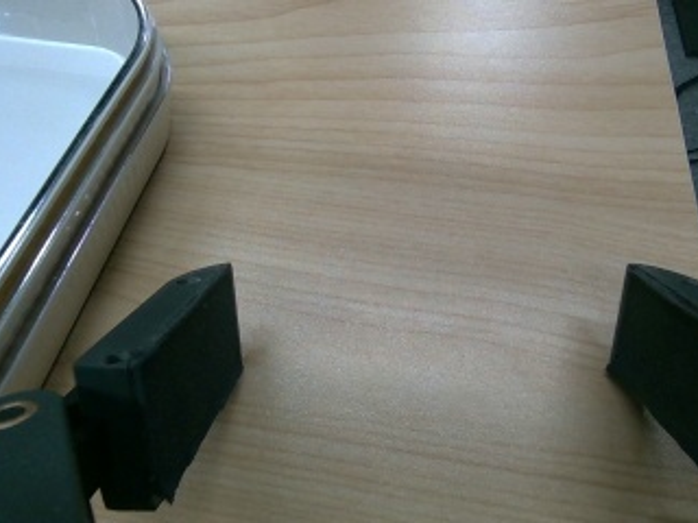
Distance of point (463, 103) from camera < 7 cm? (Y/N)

N

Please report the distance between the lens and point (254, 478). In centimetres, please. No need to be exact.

9 cm

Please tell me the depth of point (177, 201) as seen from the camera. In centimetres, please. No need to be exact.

13 cm

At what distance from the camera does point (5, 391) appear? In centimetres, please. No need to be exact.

9 cm

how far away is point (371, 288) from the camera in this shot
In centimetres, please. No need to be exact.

11 cm

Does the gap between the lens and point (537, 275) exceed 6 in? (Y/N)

N

